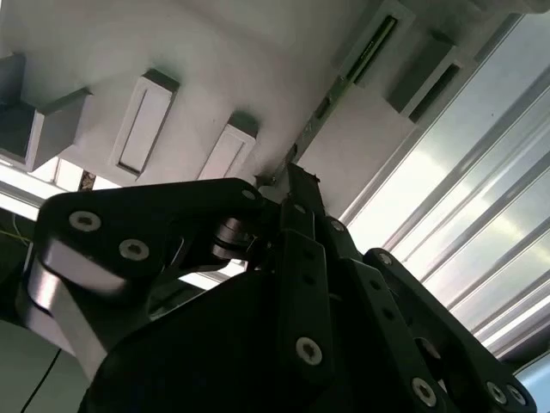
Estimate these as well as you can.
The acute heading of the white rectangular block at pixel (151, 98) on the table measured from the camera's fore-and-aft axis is 30°.
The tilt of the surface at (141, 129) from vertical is 88°.
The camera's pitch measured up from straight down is 34°.
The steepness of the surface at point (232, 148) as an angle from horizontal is 3°.
